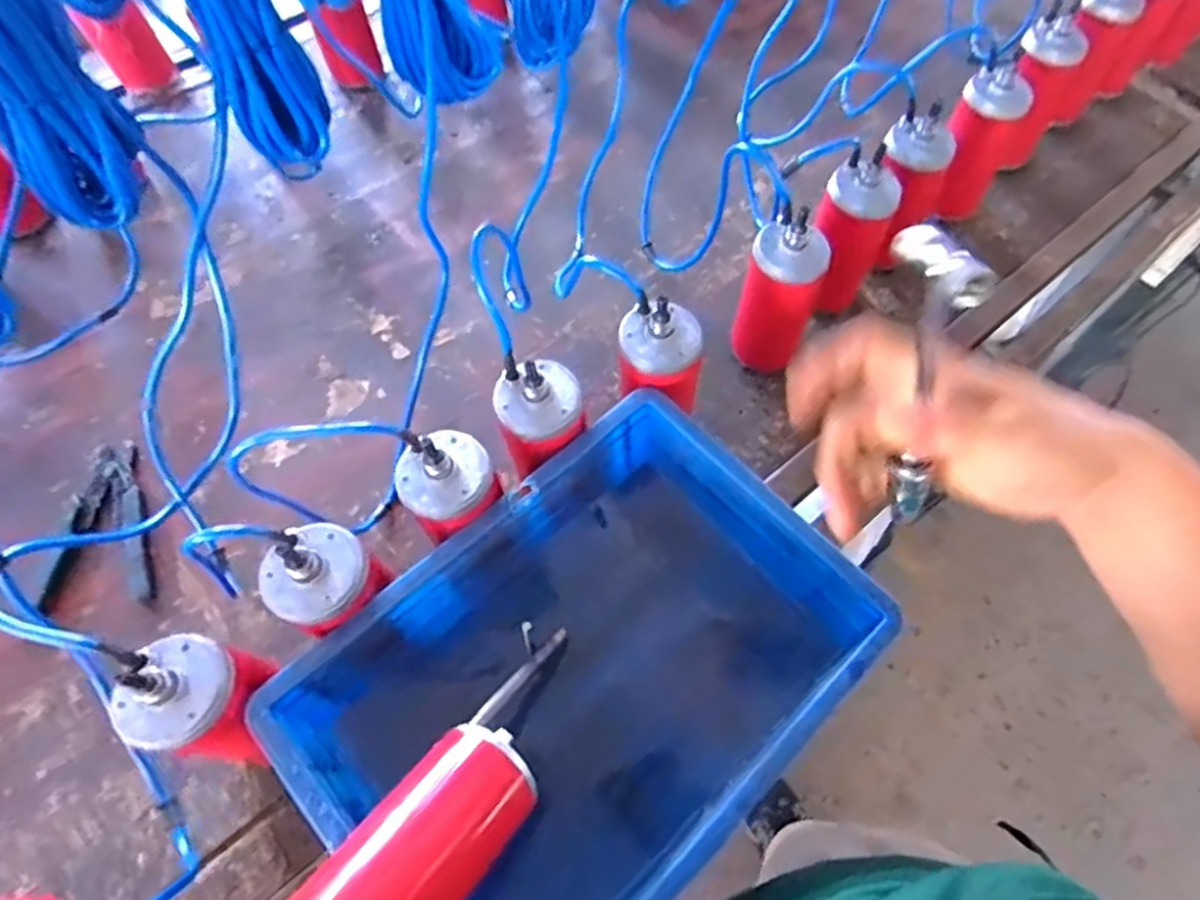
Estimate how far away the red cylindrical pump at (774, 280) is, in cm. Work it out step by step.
Edges: (806, 207), (752, 370)
True size across the view ≈ 18.0 cm
Size in pixels = √((806 − 752)² + (370 − 207)²) = 172 px
Focal length ≈ 690 px
Distance from the camera = focal length × true size / size in pixels = 690 × 18.0 / 172 = 72.2 cm
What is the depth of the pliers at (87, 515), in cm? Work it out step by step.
Edges: (133, 443), (133, 599)
True size across the view ≈ 15.5 cm
Size in pixels = 599 − 443 = 156 px
Distance from the camera = focal length × true size / size in pixels = 690 × 15.5 / 156 = 68.6 cm
